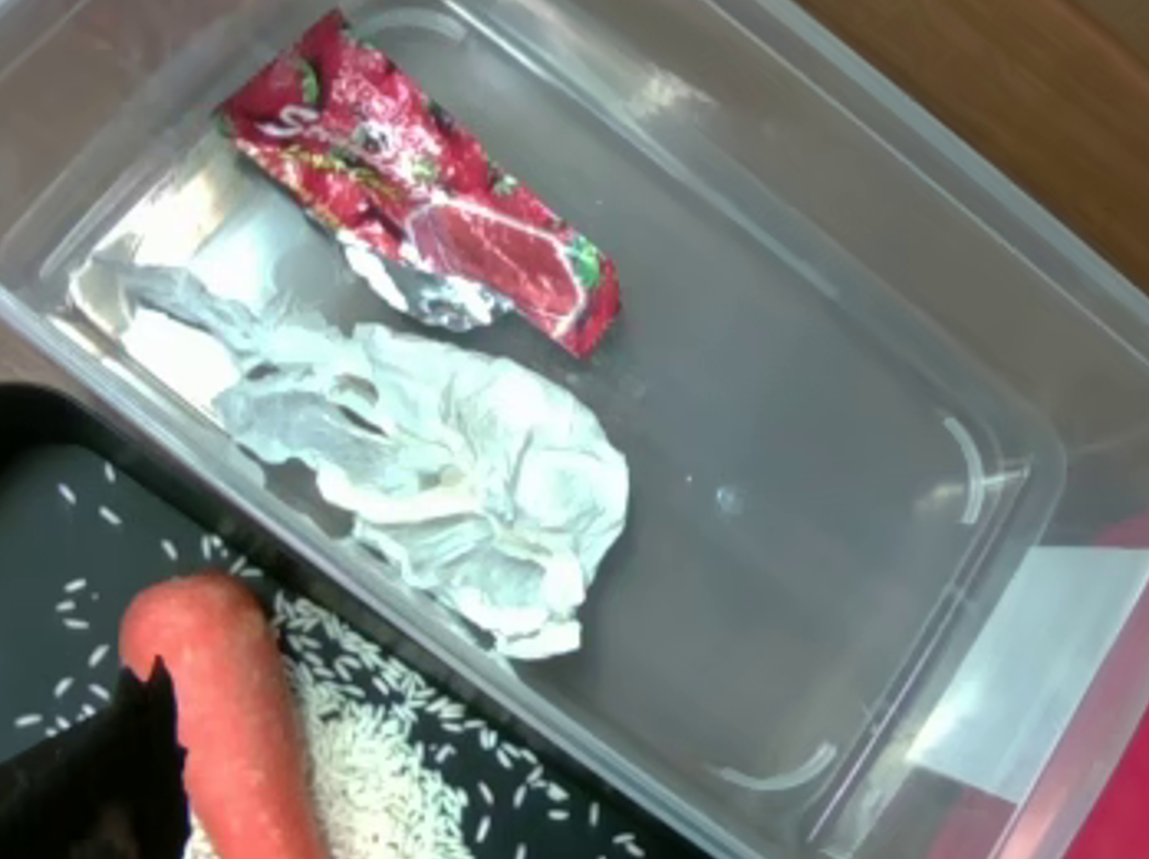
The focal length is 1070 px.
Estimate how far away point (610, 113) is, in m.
0.378
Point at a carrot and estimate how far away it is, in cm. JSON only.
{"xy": [195, 620], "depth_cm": 28.3}
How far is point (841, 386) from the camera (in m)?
0.379
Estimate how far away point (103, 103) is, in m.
0.305
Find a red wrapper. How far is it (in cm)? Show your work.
Pixel: (337, 120)
Edges: (270, 63), (585, 353)
Size in pixels = √((585 - 270)² + (353 - 63)²) = 428 px
Real size ≈ 13.7 cm
Distance from the camera = focal length · real size / size in pixels = 1070 · 13.7 / 428 = 34.2 cm
